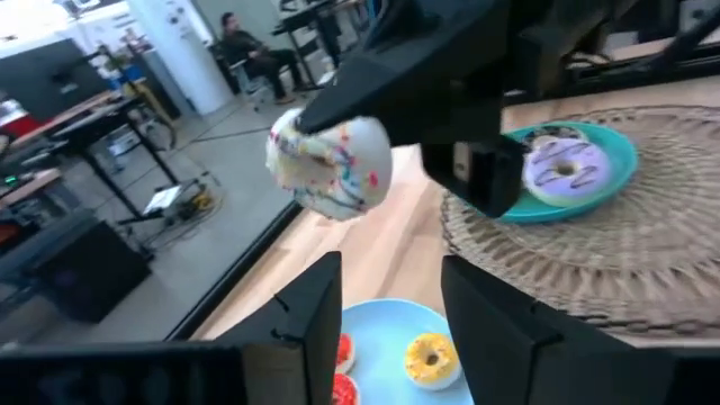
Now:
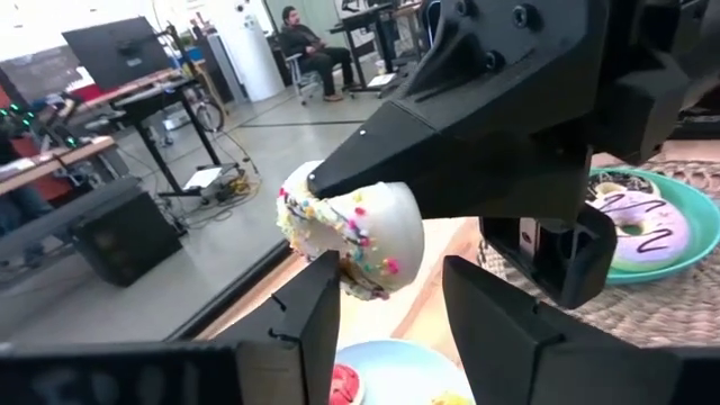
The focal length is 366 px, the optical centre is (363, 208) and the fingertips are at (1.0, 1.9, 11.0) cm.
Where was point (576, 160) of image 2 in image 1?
[495, 93]
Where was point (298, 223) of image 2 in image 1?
[289, 160]
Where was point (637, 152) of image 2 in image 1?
[535, 85]
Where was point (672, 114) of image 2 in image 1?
[557, 56]
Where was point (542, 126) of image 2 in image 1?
[472, 68]
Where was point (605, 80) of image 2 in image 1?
[512, 31]
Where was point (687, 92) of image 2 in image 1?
[567, 40]
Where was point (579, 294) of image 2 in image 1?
[502, 202]
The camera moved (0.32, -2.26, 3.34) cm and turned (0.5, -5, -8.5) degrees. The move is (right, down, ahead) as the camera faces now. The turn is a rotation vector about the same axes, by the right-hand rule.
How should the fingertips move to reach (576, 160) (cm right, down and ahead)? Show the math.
Match in image 1: (495, 93)
Lens distortion: small
Corrected for the turn = (495, 93) rotated by (-0.5, 5, 8.5) degrees = (548, 116)
Parallax in y = 116 − 160 = -44 px
Pixels from centre = 116 − 208 = -92 px
Depth = (focal length × move down − pixels from centre × move ahead) ÷ parallax = (366 × (-2.26) − (-92) × 3.34) ÷ (-44) = (-827.16 − (-307.28)) ÷ (-44) = -519.88 ÷ (-44) = 11.8 cm
Right of the camera = (x − centre x) × depth ÷ focal length = (576 − 363) × 11.8 ÷ 366 = 6.9 cm
Down from the camera = (y − centre y) × depth ÷ focal length = (160 − 208) × 11.8 ÷ 366 = -1.5 cm
From the fingertips = (right, down, depth) − fingertips = (6.9, -1.5, 11.8) − (1.0, 1.9, 11.0) = (5.9, -3.4, 0.8) cm
Between the fingers? no
